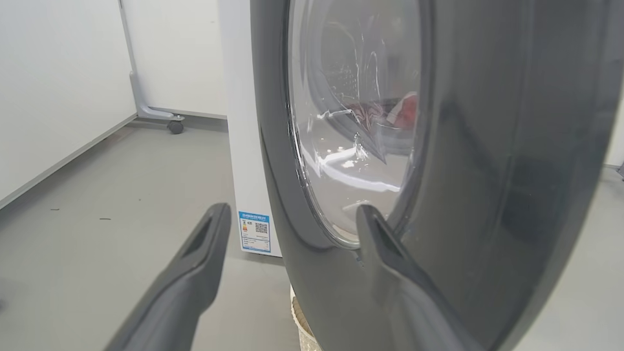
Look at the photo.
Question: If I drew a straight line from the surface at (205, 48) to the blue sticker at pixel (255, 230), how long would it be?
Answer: 62.8 centimetres.

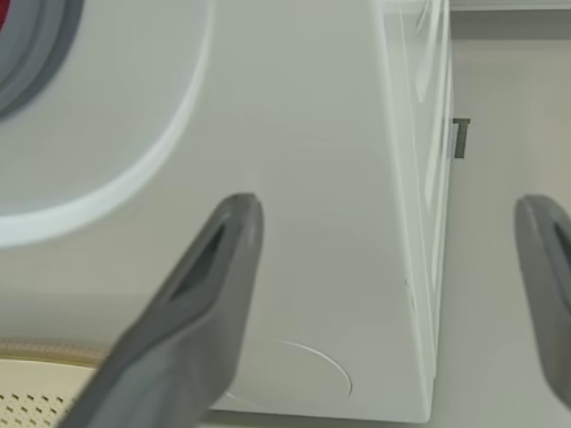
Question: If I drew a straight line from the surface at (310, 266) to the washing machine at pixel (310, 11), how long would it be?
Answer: 16.0 centimetres.

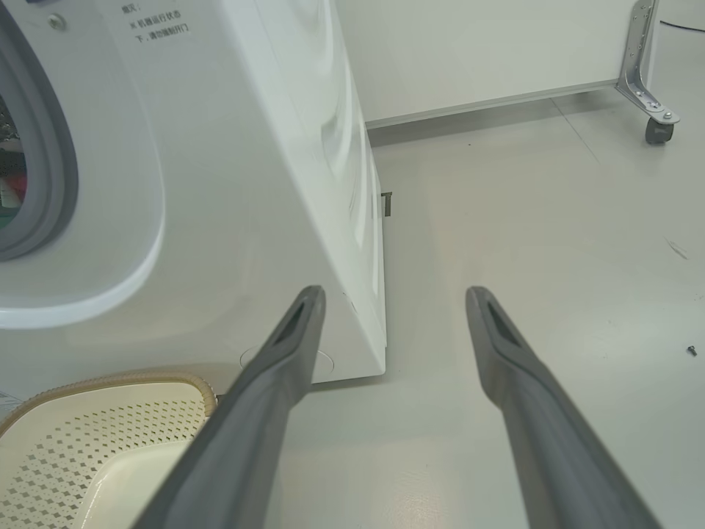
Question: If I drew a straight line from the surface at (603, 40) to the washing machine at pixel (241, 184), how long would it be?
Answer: 78.3 centimetres.

